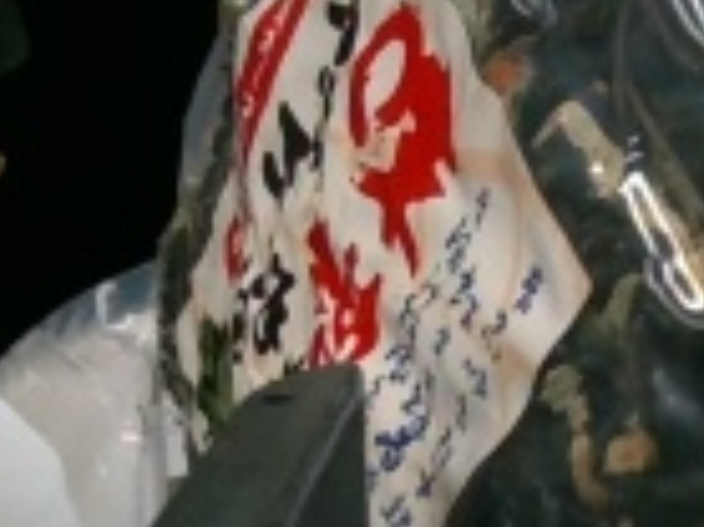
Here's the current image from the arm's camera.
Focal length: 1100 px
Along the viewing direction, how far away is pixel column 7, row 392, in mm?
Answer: 519 millimetres
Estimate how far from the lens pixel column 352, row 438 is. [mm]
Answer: 95 millimetres
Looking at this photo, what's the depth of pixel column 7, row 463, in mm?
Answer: 472 millimetres
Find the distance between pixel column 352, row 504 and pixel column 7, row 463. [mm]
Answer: 408 millimetres
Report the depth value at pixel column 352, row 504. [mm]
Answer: 93 millimetres
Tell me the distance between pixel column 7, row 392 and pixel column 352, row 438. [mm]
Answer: 452 millimetres
